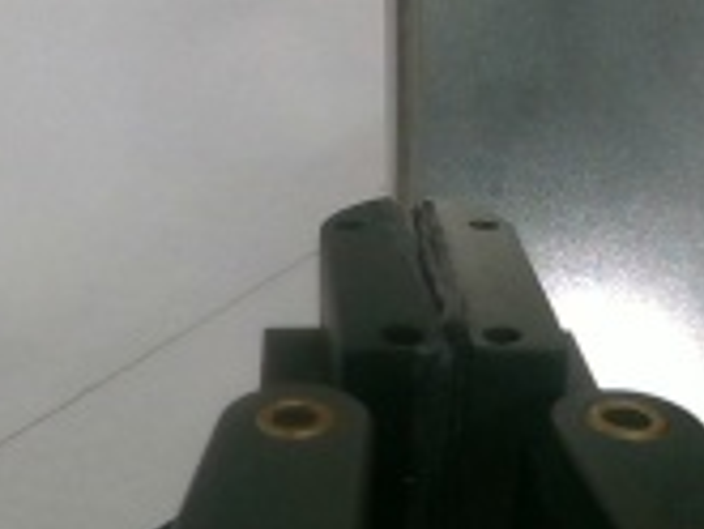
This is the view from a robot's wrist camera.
Nearer to camera: the point at (603, 36), or the point at (219, 117)?
=> The point at (603, 36).
Relative to the camera, is the point at (61, 424) nearer than the point at (403, 454)?
=> No.
Is the point at (518, 394) nearer to the point the photo was taken from than the point at (578, 142)?
=> Yes.
